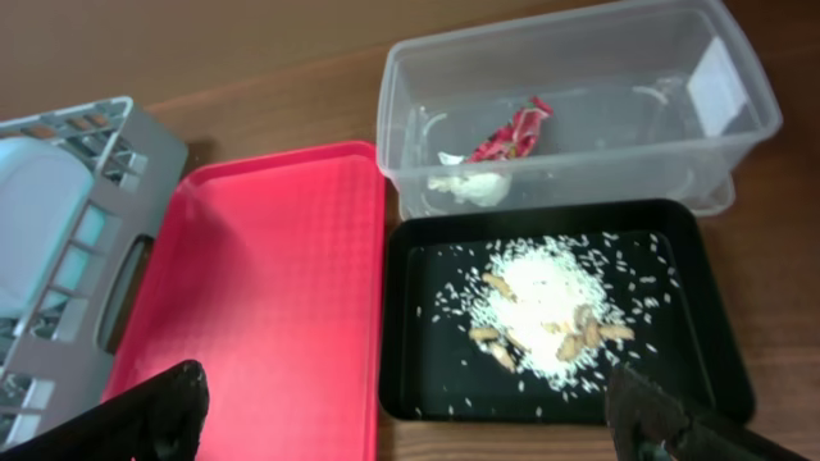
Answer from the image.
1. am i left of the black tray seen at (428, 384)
Yes.
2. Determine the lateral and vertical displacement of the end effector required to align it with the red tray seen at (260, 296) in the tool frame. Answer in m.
Left 0.162m; down 0.185m.
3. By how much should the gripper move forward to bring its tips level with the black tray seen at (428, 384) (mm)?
Approximately 207mm.
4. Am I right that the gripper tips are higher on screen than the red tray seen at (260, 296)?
No.
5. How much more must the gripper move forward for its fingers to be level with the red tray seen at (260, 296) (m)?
Approximately 0.311m.
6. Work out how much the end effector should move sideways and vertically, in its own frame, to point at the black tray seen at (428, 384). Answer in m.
Right 0.019m; down 0.208m.
